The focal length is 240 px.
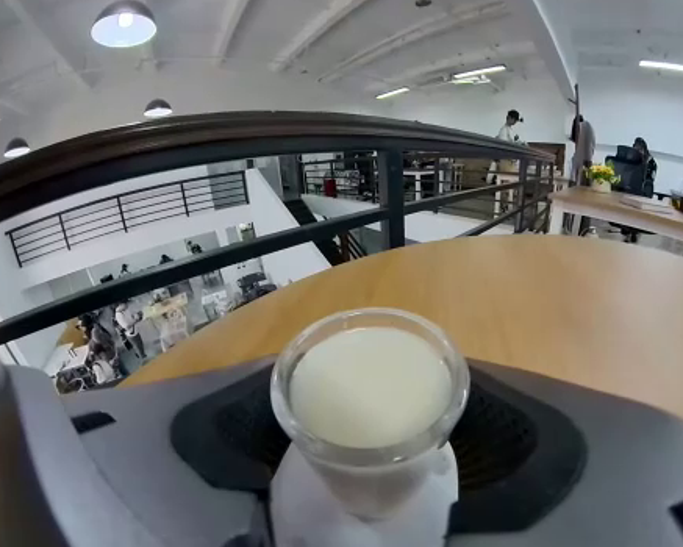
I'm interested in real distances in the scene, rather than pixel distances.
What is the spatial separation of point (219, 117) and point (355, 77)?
7.088m

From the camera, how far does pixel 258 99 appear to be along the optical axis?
190.14 inches

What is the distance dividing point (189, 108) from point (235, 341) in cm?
637.8

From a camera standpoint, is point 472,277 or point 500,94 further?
point 500,94

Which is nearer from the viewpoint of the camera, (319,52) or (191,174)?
(319,52)

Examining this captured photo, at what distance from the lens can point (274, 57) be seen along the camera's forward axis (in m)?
4.207

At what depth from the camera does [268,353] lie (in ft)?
0.633

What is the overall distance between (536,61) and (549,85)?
620 millimetres

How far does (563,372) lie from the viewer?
0.123 m

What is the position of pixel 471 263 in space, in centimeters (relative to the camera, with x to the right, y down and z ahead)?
(17.6, -1.1, 29.3)

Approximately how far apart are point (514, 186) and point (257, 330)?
1.478 meters

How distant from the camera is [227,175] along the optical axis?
17.981 feet

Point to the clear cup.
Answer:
[369, 402]

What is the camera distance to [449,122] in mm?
5299

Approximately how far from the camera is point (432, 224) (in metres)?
3.168

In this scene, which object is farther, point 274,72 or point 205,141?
point 274,72

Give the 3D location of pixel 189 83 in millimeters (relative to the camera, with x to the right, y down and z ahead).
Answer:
(-3549, -4071, 3909)

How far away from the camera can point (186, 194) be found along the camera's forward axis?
5116mm
